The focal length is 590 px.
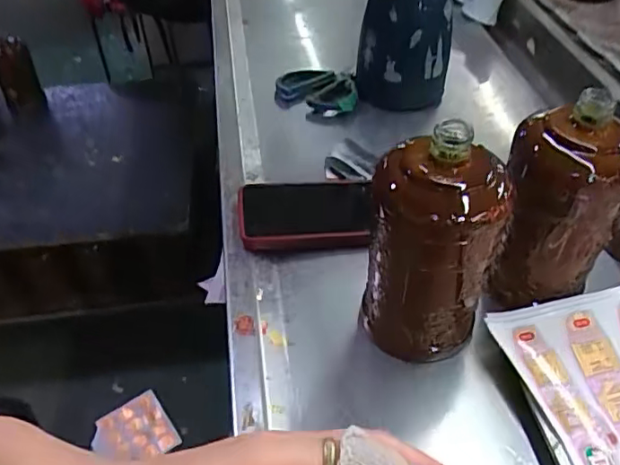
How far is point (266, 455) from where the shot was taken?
228mm

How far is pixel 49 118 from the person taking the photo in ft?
4.85

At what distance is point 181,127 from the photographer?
119.9 centimetres

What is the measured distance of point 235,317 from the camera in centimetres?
47.3

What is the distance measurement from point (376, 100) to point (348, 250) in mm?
268

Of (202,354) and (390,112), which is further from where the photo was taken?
(202,354)

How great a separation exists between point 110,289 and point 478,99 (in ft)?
2.63

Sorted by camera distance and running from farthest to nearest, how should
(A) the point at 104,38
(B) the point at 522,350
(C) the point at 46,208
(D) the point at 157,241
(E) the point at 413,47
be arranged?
(A) the point at 104,38 → (C) the point at 46,208 → (D) the point at 157,241 → (E) the point at 413,47 → (B) the point at 522,350

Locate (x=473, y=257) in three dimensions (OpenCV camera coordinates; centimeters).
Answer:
(10.6, 1.6, 37.7)

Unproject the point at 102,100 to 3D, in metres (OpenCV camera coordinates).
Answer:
(-0.475, -0.304, 1.392)

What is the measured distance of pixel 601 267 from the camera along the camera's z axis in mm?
532

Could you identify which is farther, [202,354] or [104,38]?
[104,38]

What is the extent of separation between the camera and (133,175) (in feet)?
4.08

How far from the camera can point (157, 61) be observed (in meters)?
1.79

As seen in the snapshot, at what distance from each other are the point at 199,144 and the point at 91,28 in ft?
2.95

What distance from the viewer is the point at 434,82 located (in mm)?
725

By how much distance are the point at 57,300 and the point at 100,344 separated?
0.12 metres

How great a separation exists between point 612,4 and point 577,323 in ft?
2.51

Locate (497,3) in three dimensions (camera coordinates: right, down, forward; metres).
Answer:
(0.325, -0.397, 1.002)

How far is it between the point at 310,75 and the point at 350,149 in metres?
0.18

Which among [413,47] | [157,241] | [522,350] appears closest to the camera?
[522,350]

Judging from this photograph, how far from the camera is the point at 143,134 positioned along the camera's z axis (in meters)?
1.28

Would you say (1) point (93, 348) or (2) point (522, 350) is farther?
(1) point (93, 348)
